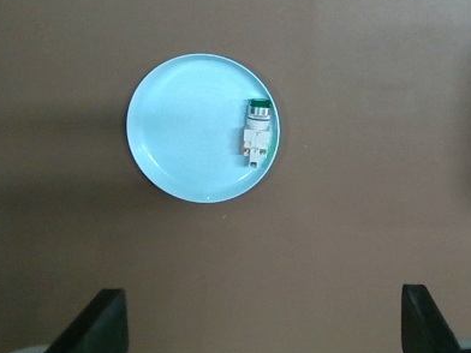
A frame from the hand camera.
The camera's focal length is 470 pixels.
Question: How far ahead of the fingertips is the blue plate located at (186, 117), measured along the gripper's pointing direction?
[A] 0.228 m
[B] 0.416 m
Answer: [B] 0.416 m

Question: To aim at the blue plate located at (186, 117), must I shift up or down in what my camera sees?
[A] up
[B] down
Answer: [A] up

Question: Is the blue plate located at (186, 117) on the gripper's right or left side?
[A] right
[B] left
Answer: [B] left

